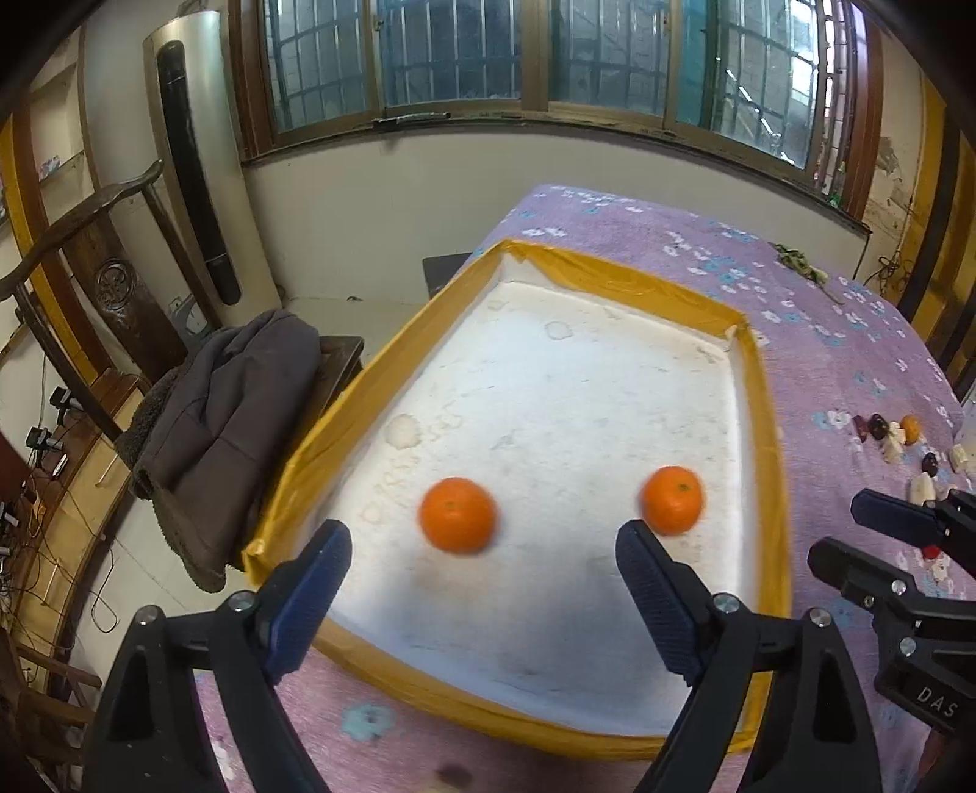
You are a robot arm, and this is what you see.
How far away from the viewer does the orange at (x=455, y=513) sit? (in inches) Maybe 6.0 inches.
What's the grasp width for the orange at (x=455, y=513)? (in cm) Roughly 3.3 centimeters.
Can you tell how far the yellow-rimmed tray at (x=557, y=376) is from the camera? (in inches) 9.7 inches or so.
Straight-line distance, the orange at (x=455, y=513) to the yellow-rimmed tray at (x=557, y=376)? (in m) I get 0.132 meters.
